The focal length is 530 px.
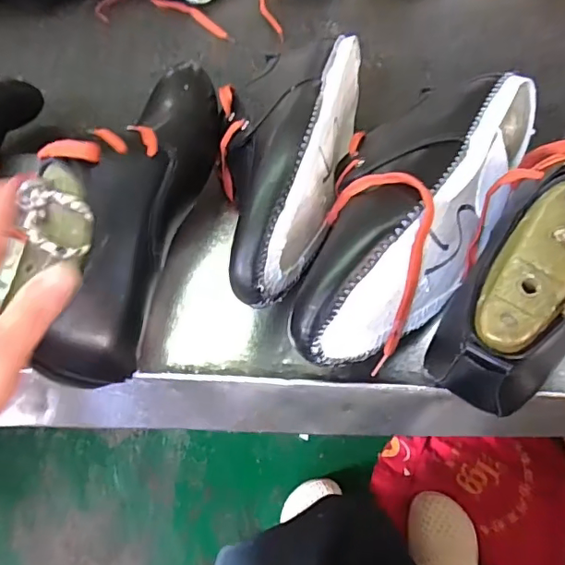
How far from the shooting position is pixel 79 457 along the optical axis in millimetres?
1017

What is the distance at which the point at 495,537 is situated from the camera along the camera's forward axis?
0.884 metres

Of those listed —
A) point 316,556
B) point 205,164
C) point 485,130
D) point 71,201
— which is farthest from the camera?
point 316,556

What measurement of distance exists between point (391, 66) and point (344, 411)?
16.21 inches

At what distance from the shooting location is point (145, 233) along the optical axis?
35.7cm

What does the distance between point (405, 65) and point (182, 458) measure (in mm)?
779

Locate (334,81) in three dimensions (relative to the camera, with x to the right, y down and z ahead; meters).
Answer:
(0.040, -0.154, 0.404)

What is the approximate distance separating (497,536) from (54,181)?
89.6 cm

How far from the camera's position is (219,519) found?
3.150 feet

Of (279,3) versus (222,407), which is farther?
(279,3)

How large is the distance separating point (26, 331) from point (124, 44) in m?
0.506

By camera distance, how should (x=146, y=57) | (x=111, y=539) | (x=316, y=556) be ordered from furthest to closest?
1. (x=111, y=539)
2. (x=146, y=57)
3. (x=316, y=556)

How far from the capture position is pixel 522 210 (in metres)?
0.326

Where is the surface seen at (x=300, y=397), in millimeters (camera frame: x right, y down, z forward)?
(12, 79, 364)

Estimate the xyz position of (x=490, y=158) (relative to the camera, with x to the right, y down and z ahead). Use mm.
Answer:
(148, -88, 374)

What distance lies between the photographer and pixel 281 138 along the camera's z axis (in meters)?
0.362

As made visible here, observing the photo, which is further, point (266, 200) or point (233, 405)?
point (233, 405)

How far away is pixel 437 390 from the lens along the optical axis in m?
0.346

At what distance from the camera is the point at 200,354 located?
502 millimetres

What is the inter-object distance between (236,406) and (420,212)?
182 mm

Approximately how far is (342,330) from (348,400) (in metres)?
0.070

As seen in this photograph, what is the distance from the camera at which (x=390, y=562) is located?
0.652 m

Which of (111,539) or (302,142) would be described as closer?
(302,142)
